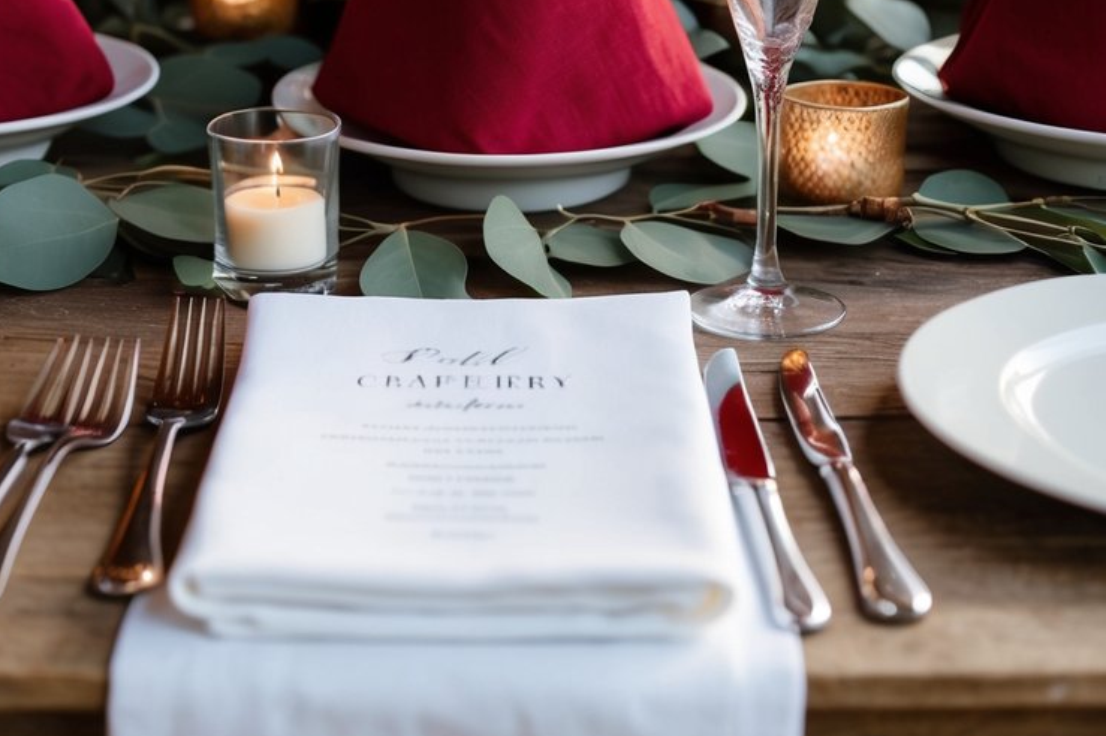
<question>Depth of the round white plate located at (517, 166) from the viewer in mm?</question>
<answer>1278 millimetres</answer>
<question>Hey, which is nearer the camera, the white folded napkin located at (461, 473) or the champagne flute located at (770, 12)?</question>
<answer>the white folded napkin</answer>
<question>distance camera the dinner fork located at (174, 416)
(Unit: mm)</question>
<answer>1092 millimetres</answer>
